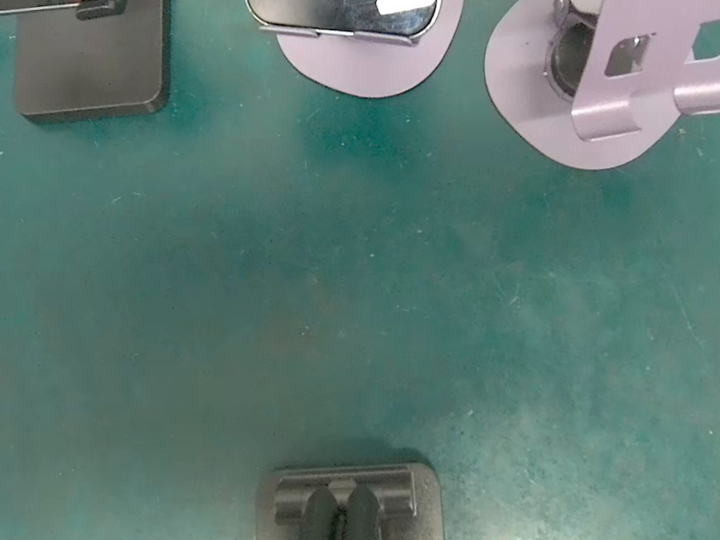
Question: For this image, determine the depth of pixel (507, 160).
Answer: About 23.9cm.

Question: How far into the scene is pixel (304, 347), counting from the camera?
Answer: About 22.9cm.

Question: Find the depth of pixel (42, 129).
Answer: About 25.6cm.

